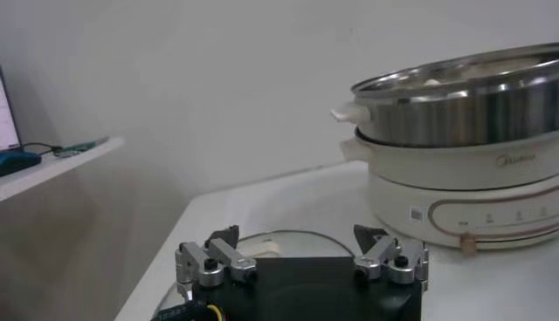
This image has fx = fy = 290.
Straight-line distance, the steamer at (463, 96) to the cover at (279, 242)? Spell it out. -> thirty-four centimetres
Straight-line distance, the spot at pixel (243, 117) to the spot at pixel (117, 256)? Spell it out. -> fifty-seven centimetres
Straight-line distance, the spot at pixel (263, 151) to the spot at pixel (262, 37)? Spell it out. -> twenty-eight centimetres
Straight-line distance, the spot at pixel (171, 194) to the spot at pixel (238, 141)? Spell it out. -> twenty-four centimetres
